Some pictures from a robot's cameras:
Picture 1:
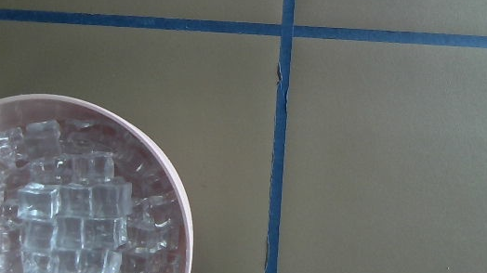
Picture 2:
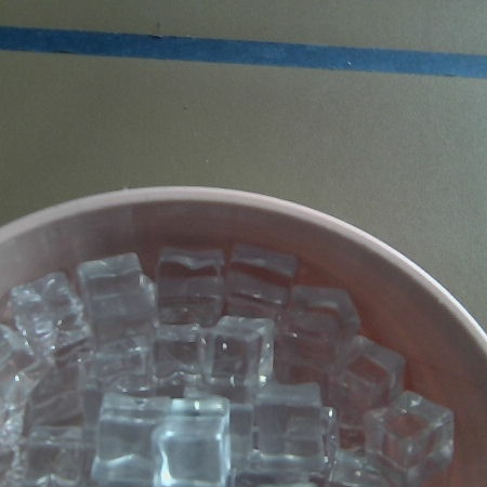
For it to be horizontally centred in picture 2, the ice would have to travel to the left.
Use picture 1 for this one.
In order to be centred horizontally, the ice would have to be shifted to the right.
